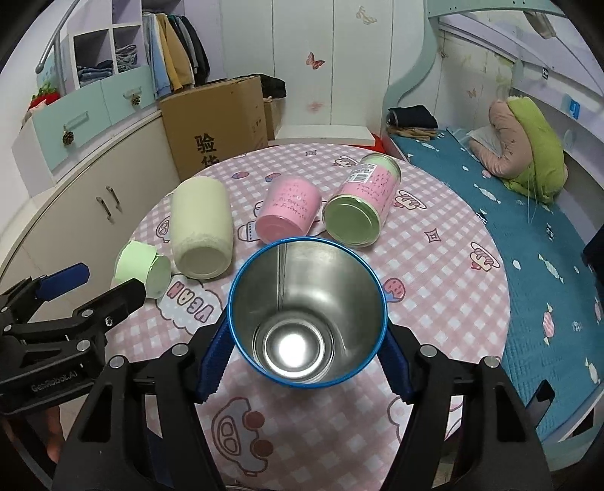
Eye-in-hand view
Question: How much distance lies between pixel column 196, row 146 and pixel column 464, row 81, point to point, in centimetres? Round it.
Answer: approx 190 centimetres

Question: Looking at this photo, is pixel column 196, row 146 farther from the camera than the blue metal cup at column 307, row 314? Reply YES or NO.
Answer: YES.

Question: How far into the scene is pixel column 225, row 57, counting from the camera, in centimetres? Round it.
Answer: Its depth is about 117 centimetres.

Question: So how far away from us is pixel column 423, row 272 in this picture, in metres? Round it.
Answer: Approximately 0.24 metres.

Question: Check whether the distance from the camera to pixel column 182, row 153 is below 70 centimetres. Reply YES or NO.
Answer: NO.

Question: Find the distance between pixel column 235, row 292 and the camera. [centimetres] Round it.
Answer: It's roughly 10 centimetres from the lens.

